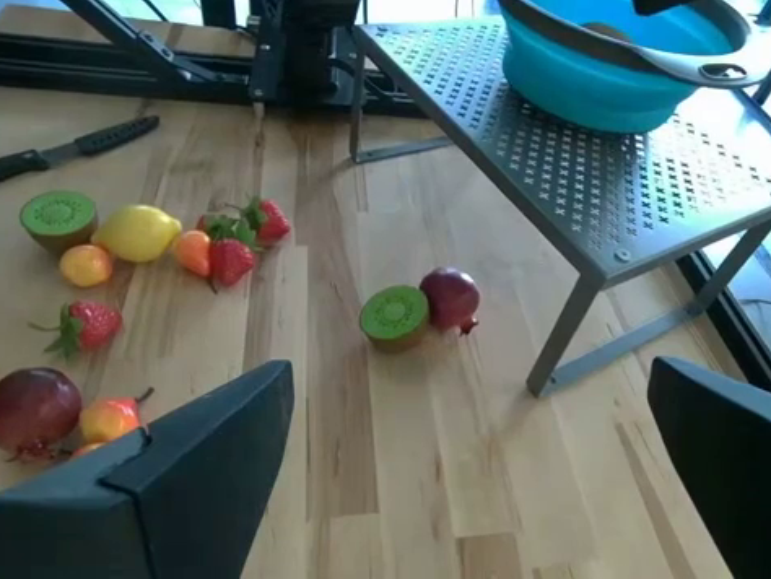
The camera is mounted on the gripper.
Query: Estimate how far from the lens the perforated metal rack at (633, 197) is.
a: 13.7 inches b: 27.0 inches
Result: a
Query: Which direction, left or right, aligns the end effector with the perforated metal rack at (633, 197)?
a: left b: right
Result: b
Query: Robot, how far forward along the tool axis is the orange fruit at (87, 267) from your fingertips?
a: 10.1 inches b: 4.8 inches
Result: a
Query: Lateral shift needed to align the end effector with the orange fruit at (87, 267)?
a: right by 10.1 inches b: left by 10.1 inches
Result: b
